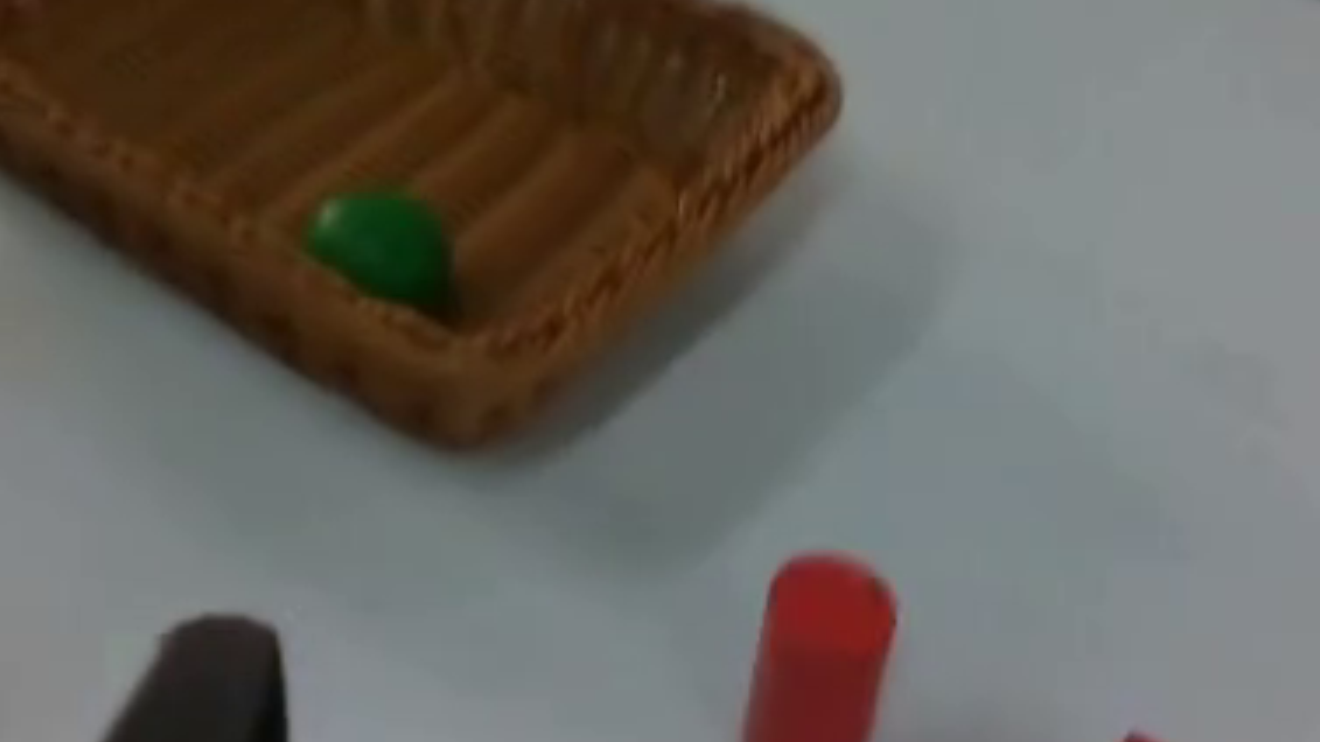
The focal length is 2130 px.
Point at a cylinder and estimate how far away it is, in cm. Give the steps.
Location: (817, 673)
Endpoints: (753, 665), (880, 689)
Size in pixels = sqrt((880 - 753)**2 + (689 - 665)**2) = 129 px
Physical size ~ 2.9 cm
Distance = focal length * physical size / size in pixels = 2130 * 2.9 / 129 = 47.9 cm
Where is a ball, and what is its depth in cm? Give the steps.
Location: (376, 246)
Endpoints: (312, 218), (451, 267)
Size in pixels = sqrt((451 - 312)**2 + (267 - 218)**2) = 147 px
Physical size ~ 4.1 cm
Distance = focal length * physical size / size in pixels = 2130 * 4.1 / 147 = 59.4 cm
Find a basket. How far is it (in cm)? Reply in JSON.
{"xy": [106, 183], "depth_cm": 59.0}
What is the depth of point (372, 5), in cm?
73.4
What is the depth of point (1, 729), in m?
0.524
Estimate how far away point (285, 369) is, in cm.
61.7
